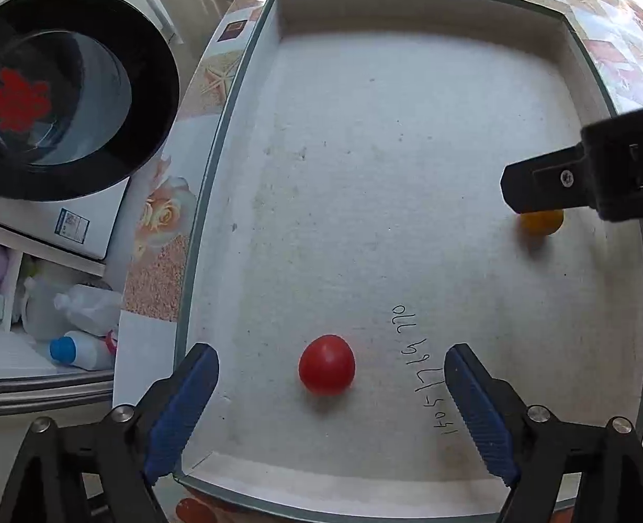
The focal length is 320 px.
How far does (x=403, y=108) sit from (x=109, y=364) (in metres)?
0.74

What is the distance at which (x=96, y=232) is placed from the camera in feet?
2.41

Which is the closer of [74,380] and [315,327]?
[315,327]

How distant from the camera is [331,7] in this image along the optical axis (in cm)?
17.6

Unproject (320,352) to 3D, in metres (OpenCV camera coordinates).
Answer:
(-0.001, 0.035, 0.122)

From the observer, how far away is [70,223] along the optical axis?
635 mm

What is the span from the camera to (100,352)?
57.4 cm

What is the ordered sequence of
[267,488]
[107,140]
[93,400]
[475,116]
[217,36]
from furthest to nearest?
[107,140] → [93,400] → [217,36] → [475,116] → [267,488]

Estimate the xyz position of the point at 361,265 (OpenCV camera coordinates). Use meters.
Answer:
(0.018, 0.002, 0.142)

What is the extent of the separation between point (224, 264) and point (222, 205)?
2.8 cm

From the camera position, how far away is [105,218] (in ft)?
2.51

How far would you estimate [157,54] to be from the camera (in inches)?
14.50

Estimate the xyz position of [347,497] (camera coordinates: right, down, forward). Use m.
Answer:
(0.010, 0.098, 0.108)

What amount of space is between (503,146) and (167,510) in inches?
10.92

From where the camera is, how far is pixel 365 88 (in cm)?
16.5

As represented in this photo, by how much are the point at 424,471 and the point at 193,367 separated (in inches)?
4.28

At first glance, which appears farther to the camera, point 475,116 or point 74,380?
point 74,380

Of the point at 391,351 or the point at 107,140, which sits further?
the point at 107,140

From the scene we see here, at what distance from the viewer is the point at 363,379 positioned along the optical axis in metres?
0.13

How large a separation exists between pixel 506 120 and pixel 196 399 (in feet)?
0.65

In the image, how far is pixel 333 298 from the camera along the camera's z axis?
0.14 metres

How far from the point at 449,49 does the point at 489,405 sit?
0.664 feet

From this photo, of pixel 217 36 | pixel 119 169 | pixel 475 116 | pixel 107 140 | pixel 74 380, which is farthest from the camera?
pixel 119 169
